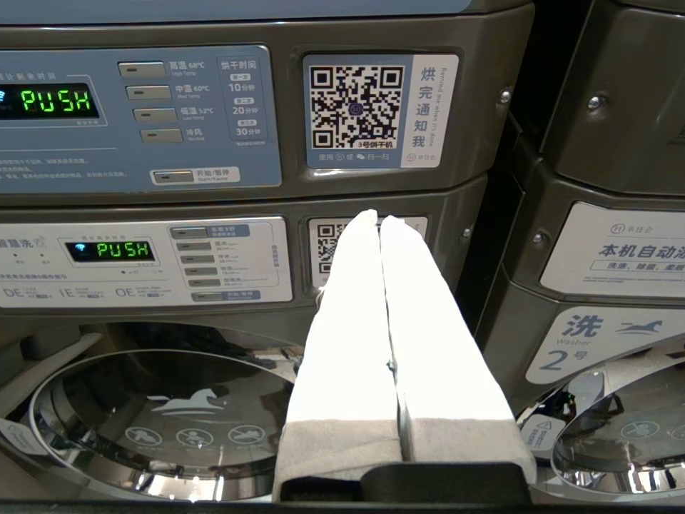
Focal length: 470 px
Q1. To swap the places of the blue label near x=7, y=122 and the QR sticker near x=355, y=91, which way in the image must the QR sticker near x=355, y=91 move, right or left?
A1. Left.

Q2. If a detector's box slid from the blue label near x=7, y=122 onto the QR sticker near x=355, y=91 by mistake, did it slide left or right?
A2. Right.

